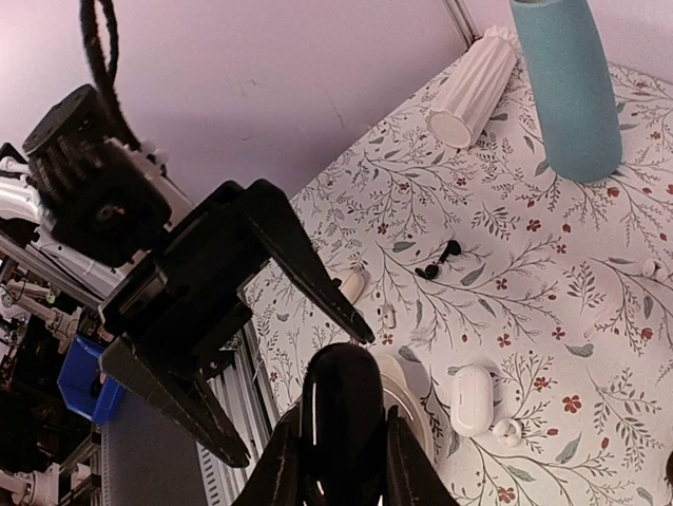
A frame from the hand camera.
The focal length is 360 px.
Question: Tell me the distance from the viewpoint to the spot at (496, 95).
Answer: 0.462 m.

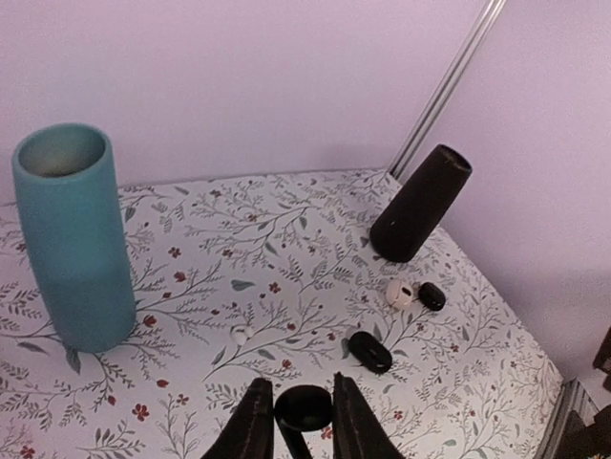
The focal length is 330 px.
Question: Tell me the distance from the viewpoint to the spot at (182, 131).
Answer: 0.451 m.

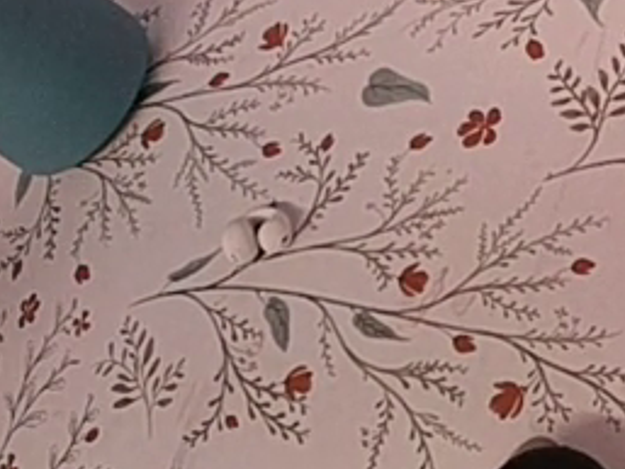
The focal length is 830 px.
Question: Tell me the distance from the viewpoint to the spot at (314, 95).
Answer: 0.342 m.

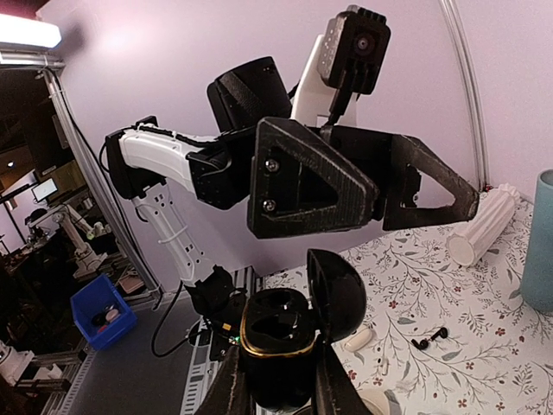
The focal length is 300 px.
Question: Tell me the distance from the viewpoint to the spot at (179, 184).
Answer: 0.718 m.

